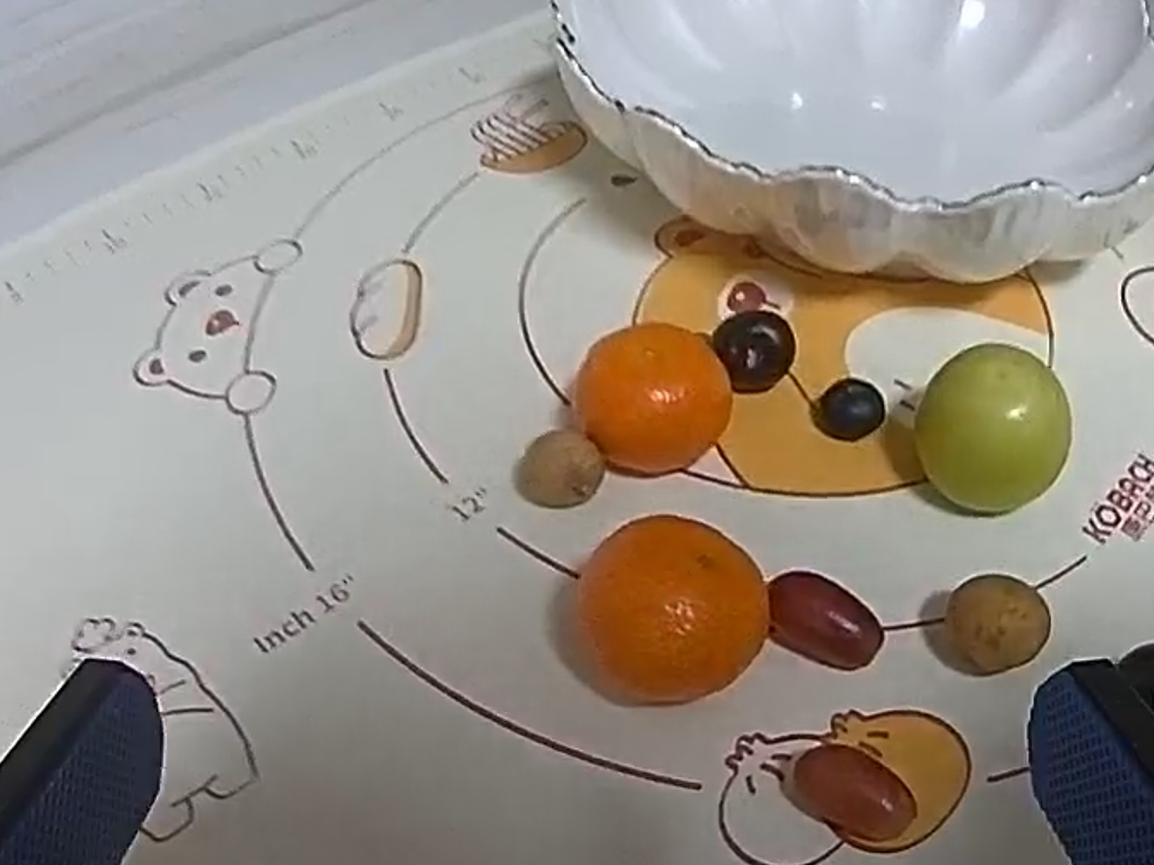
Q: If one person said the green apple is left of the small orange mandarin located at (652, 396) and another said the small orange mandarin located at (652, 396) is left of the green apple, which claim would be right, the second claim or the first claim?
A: The second claim.
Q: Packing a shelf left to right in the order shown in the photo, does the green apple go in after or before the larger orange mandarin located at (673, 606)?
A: After.
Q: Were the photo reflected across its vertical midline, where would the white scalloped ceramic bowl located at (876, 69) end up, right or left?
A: Left.
